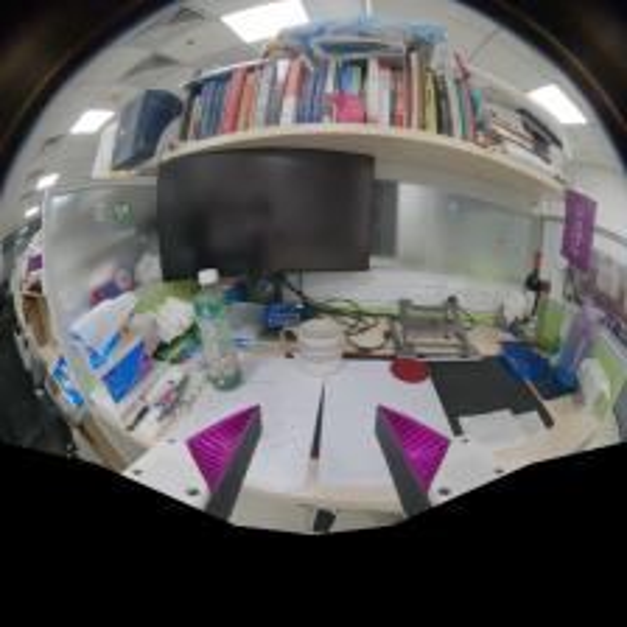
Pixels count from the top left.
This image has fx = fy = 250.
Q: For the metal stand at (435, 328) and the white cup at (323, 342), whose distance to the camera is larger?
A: The metal stand.
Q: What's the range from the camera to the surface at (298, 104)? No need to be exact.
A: 0.42 m.
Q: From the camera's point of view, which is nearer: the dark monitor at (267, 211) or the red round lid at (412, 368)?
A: The red round lid.
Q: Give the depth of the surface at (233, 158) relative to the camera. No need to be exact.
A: 0.48 m.
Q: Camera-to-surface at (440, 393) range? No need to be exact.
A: 0.40 m.
